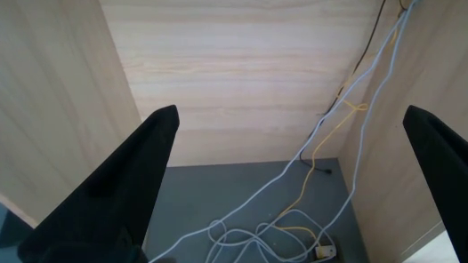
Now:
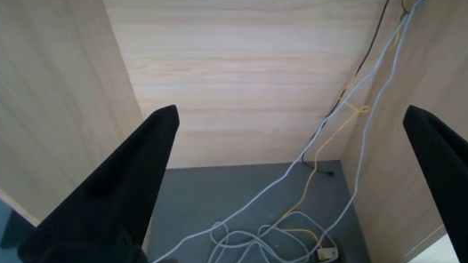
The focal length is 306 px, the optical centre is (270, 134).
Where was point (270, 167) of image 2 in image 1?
[268, 165]
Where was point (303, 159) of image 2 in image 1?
[301, 157]
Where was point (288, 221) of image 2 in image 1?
[286, 219]
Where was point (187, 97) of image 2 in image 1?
[184, 95]
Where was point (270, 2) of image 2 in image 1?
out of view
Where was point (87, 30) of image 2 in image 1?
[82, 28]
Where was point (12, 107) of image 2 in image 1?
[5, 106]
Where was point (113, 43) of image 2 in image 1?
[109, 40]
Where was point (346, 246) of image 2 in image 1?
[344, 244]
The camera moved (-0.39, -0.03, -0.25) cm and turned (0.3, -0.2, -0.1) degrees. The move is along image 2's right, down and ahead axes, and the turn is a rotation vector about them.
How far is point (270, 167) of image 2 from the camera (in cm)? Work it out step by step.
Same point in image 1: (268, 165)
Lens distortion: small
With the camera's turn undone = (268, 165) rotated by (-0.3, 0.2, 0.1) degrees = (269, 167)
Disparity in x = 269 - 270 = -1 px, too small to triangulate
Estimated depth: about 120.3 cm
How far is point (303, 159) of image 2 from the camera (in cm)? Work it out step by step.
Same point in image 1: (301, 157)
Lens distortion: small
With the camera's turn undone = (301, 157) rotated by (-0.3, 0.2, 0.1) degrees = (302, 159)
Disparity in x = 302 - 303 = -1 px, too small to triangulate
Estimated depth: about 121.9 cm
